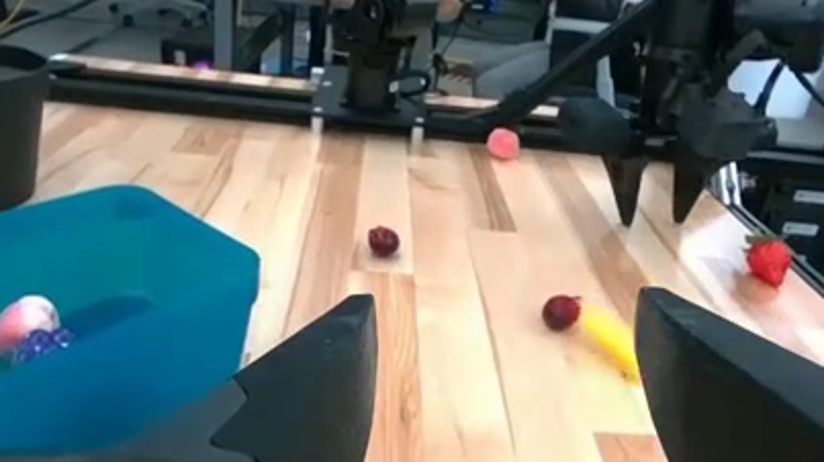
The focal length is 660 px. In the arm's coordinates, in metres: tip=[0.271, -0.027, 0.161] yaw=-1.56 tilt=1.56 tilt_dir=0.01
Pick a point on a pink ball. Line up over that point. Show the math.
Pink ball: pixel (29, 313)
Where the gripper would land: below the image
Gap right in the image ~ -0.198 m
Gap up in the image ~ 0.188 m
Image right, in the arm's axes = (cos(yaw), sin(yaw)) = (cos(-1.56), sin(-1.56)) = (0.011, -1.000)
Image up, in the arm's axes = (-sin(yaw), cos(yaw)) = (1.000, 0.011)
Move = gap right * image right + gap up * image up = -0.198 * (0.011, -1.000) + 0.188 * (1.000, 0.011) = (0.186, 0.200) m
Target = tip + move = (0.271, -0.027) + (0.186, 0.200) = (0.457, 0.173) m
Length of the move = sqrt(0.186**2 + 0.200**2) = 0.273 m
Lined up already (within 0.02 m)? 0.273 >= 0.02, so no
